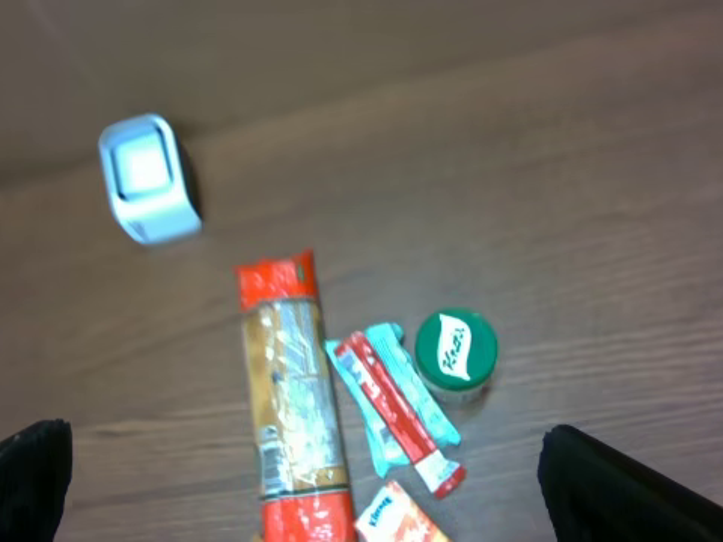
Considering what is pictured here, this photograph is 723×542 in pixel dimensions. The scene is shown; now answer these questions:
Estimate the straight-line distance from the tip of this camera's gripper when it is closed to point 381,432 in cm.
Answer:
37.1

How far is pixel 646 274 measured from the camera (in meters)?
0.495

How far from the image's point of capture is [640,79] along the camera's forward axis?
58.8 centimetres

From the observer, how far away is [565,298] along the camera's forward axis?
495 millimetres

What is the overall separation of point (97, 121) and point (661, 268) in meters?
0.676

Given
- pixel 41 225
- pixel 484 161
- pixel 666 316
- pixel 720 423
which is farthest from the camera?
pixel 41 225

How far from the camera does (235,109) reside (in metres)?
0.637

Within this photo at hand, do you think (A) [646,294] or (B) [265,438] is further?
(A) [646,294]

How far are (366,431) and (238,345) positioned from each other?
16.6 cm

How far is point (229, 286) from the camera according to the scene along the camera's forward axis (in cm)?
55.1

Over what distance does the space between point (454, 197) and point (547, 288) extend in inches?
5.45

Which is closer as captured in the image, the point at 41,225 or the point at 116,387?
the point at 116,387

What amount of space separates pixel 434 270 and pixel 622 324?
0.179 metres

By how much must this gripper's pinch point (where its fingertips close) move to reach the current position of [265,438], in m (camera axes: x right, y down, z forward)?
(-0.079, 0.122, 0.354)

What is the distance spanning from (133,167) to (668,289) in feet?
1.875

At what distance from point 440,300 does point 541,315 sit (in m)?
0.096

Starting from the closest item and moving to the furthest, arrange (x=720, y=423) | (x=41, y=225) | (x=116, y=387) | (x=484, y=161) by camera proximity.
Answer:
(x=720, y=423), (x=116, y=387), (x=484, y=161), (x=41, y=225)

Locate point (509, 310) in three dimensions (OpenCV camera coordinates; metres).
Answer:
(0.144, 0.039, 0.497)

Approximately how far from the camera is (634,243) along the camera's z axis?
50.9 cm

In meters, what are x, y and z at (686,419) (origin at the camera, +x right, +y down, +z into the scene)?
(0.271, 0.125, 0.440)

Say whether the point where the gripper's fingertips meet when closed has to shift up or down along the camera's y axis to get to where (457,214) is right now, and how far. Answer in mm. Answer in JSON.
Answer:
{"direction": "up", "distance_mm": 96}

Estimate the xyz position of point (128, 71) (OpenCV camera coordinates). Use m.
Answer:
(-0.278, -0.239, 0.555)

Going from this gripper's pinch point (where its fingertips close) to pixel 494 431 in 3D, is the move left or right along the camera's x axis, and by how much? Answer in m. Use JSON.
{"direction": "right", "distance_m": 0.129}

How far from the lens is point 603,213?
1.730ft

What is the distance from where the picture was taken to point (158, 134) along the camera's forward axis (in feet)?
1.797

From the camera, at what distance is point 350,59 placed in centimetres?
59.8
